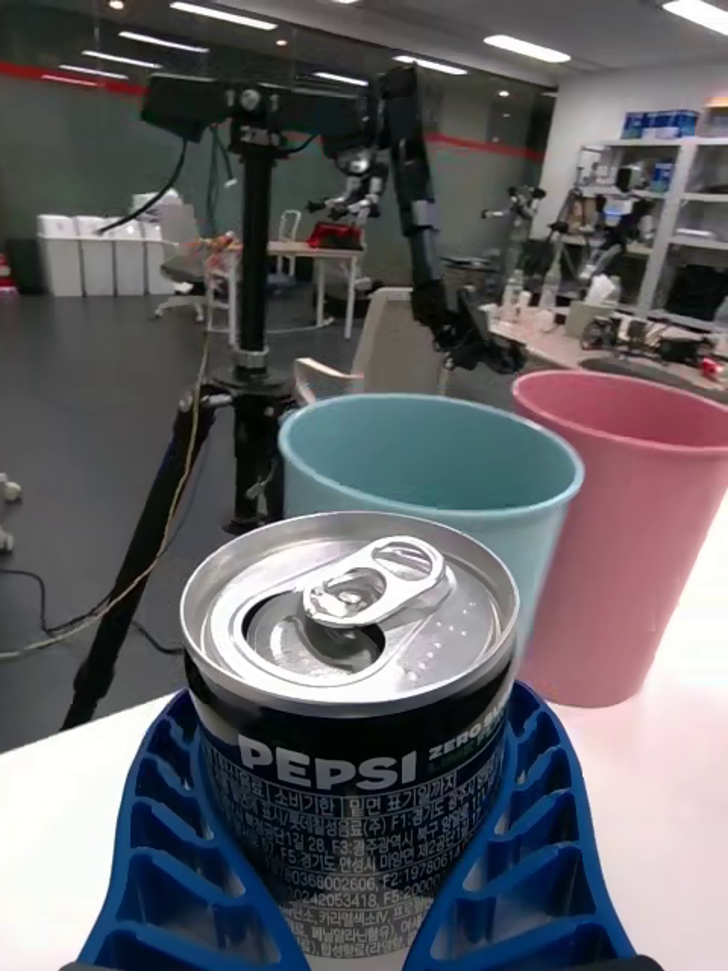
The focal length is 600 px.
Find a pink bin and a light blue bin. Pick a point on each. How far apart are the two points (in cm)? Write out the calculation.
Pink bin: at (655, 477), depth ≈ 36.0 cm
Light blue bin: at (511, 487), depth ≈ 37.9 cm
Offset across the image ≈ 8.4 cm
Depth offset = 37.9 - 36.0 = 1.9 cm
Distance = √(offset across the image² + depth offset²) = √(8.4² + 1.9²) = 8.6 cm
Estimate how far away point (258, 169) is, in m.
0.63
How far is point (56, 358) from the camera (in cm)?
399.0
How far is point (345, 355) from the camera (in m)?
4.54
